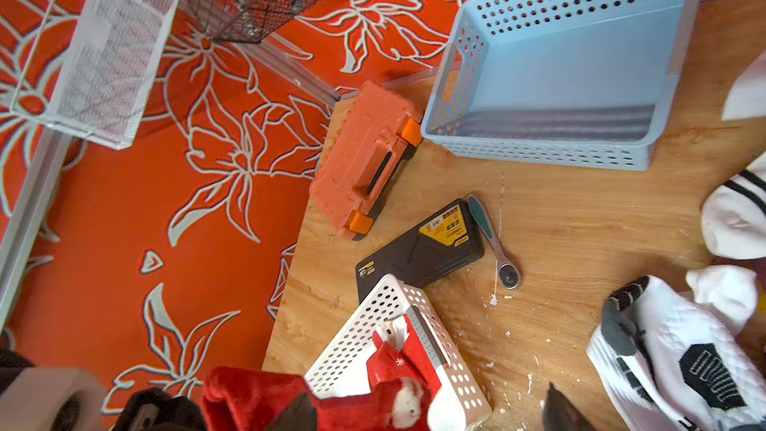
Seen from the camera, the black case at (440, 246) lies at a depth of 467 mm.
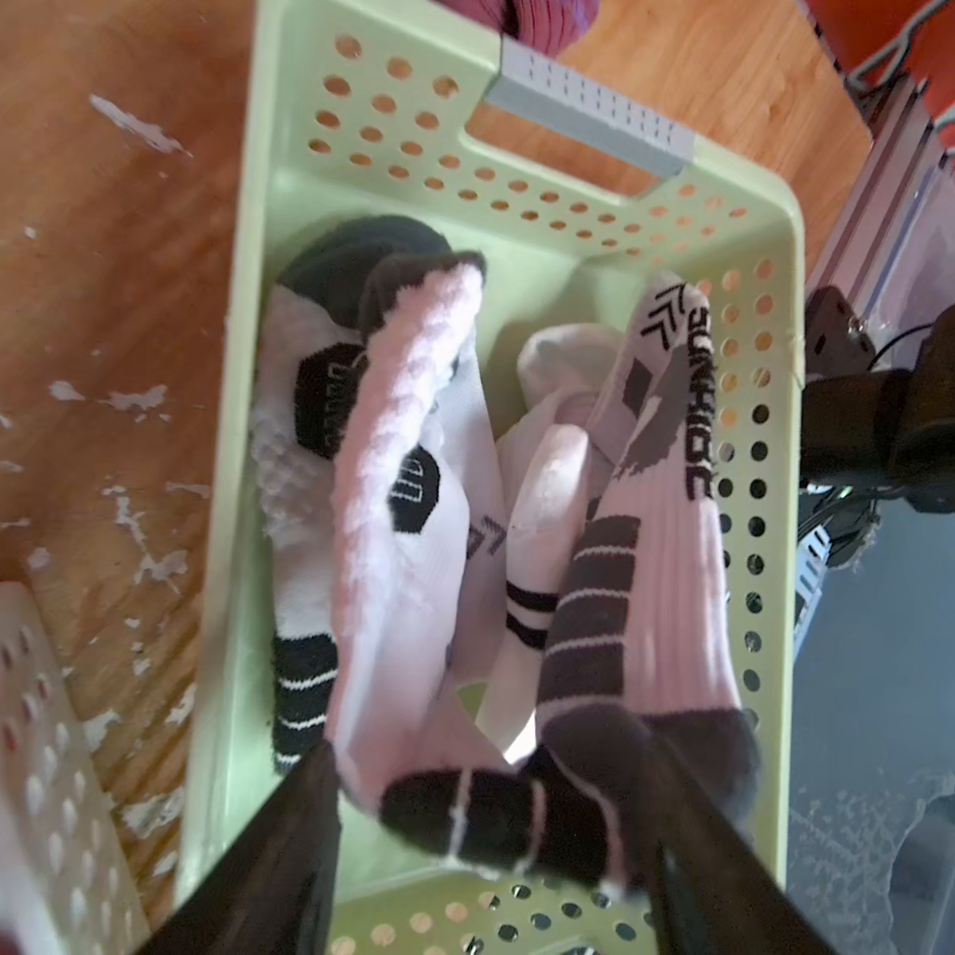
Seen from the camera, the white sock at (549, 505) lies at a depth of 167 mm.
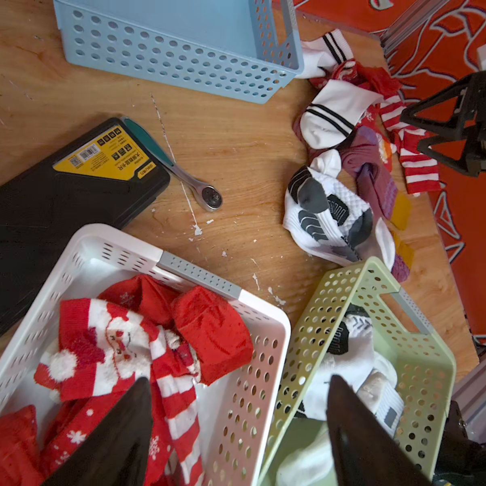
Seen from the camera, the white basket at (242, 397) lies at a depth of 278 mm.
